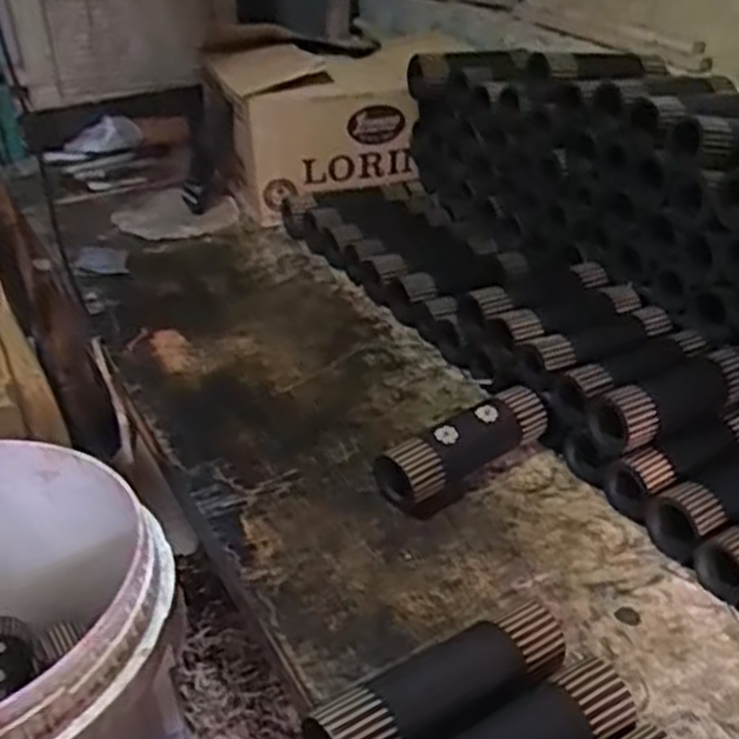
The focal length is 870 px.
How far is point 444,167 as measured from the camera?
124.2 centimetres

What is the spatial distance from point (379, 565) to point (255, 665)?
58.7 centimetres

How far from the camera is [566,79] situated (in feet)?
3.361

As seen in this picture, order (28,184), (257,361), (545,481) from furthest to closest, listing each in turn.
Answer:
1. (28,184)
2. (257,361)
3. (545,481)

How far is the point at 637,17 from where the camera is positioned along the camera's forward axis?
1.257 m

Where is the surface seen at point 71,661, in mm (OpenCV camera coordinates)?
(-216, 215, 648)

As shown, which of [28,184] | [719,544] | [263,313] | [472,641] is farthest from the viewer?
[28,184]

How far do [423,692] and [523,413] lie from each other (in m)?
0.367

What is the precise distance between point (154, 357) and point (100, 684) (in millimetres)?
391

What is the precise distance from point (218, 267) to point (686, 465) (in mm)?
666

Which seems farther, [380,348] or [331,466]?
[380,348]

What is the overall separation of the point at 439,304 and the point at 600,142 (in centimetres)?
25.0

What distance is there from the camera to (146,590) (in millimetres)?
754

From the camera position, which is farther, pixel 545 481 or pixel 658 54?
pixel 658 54

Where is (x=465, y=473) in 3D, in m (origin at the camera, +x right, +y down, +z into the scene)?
(0.089, 0.097, 0.796)

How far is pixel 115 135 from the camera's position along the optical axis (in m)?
1.510

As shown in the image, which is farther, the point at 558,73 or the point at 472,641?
the point at 558,73

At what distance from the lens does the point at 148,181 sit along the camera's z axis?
55.88 inches

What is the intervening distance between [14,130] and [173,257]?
49.7 cm

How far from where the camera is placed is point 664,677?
0.603m

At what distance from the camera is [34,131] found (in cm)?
151.9

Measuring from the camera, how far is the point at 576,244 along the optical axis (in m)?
0.993

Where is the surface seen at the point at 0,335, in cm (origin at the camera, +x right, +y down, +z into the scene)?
(-52.6, -4.3, 133.1)
